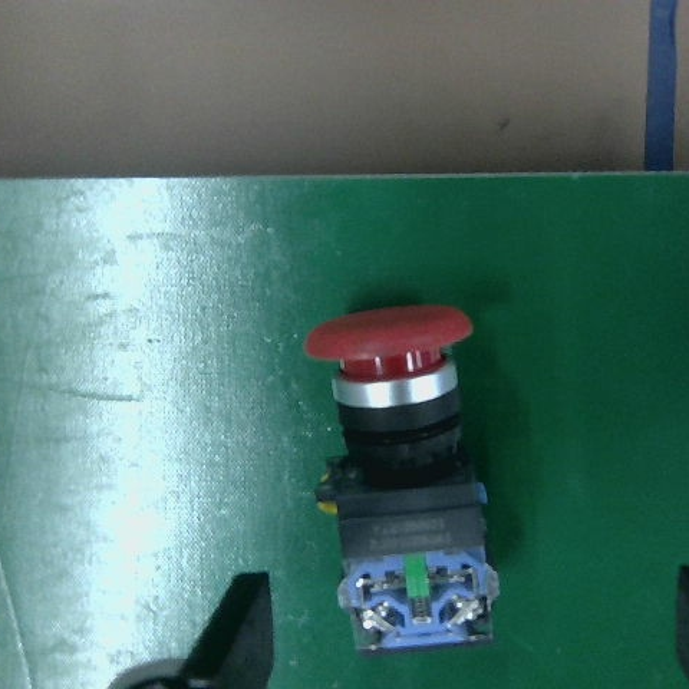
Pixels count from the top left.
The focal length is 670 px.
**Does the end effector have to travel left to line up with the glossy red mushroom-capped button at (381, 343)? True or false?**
true

